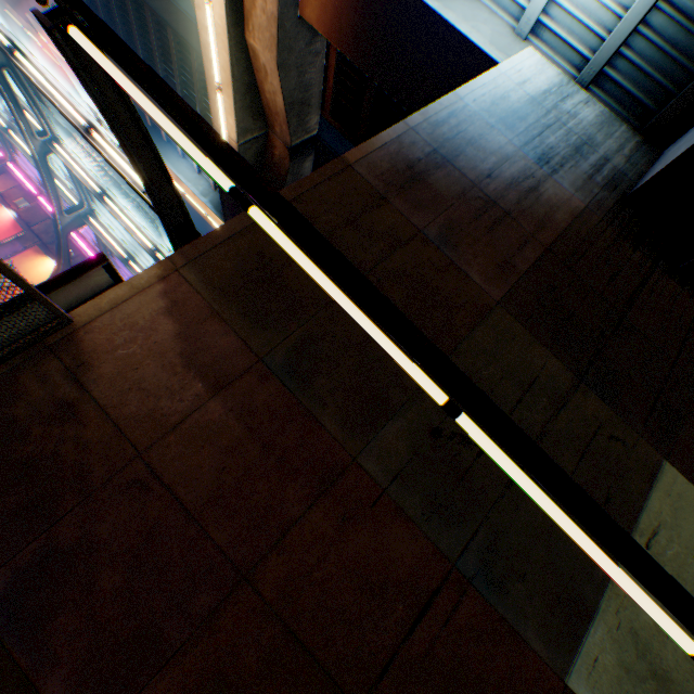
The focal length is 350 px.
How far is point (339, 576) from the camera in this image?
3.38 metres

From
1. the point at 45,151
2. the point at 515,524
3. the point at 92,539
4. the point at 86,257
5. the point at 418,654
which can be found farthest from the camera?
the point at 86,257

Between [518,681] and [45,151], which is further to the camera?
[45,151]

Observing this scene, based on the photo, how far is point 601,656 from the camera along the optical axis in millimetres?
3613

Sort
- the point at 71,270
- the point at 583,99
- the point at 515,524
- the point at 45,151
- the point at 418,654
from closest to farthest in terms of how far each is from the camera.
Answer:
the point at 418,654 → the point at 515,524 → the point at 71,270 → the point at 583,99 → the point at 45,151

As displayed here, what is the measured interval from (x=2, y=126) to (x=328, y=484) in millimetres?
18747

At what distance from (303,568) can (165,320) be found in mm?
2967

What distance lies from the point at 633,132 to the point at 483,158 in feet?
13.5

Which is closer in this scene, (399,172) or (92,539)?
(92,539)

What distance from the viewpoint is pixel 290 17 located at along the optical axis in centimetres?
958

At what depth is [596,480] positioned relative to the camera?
4.30 meters

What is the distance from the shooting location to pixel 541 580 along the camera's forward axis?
3.75m

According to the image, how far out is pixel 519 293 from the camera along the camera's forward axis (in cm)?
511

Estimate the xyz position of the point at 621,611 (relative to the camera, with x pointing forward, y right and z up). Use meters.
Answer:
(3.82, 3.02, -2.91)

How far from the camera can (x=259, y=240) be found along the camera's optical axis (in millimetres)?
4504

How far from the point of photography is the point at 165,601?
3.03 meters

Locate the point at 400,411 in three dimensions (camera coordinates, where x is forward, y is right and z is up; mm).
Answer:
(4090, 633, -760)

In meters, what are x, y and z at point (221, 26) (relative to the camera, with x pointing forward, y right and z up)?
(10.13, -3.66, 9.36)

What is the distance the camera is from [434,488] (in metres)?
3.86

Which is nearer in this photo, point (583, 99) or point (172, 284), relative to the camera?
point (172, 284)

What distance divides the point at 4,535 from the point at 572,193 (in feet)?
28.8

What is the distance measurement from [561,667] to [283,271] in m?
5.22

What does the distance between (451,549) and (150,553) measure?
116 inches
